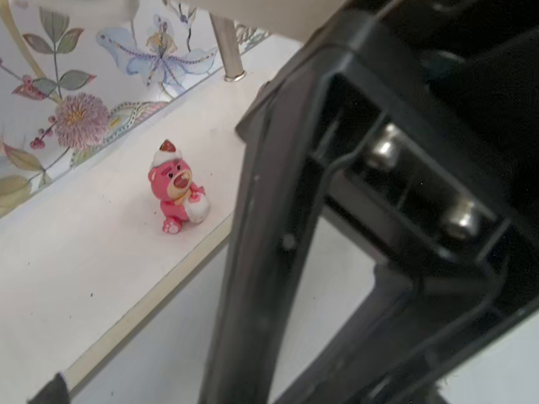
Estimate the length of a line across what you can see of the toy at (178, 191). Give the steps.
True span ≈ 6.6 cm
Edges: (164, 141), (187, 222)
Apparent span = √((187 - 164)² + (222 - 141)²) = 84 px
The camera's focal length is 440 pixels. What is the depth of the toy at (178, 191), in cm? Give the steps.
Distance = focal length × true span / apparent span = 440 × 6.6 / 84 = 34.6 cm
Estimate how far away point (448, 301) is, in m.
0.09
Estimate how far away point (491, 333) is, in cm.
8.7
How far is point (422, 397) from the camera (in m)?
0.09
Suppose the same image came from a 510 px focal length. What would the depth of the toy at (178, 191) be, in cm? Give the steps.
Distance = focal length × true span / apparent span = 510 × 6.6 / 84 = 40.1 cm
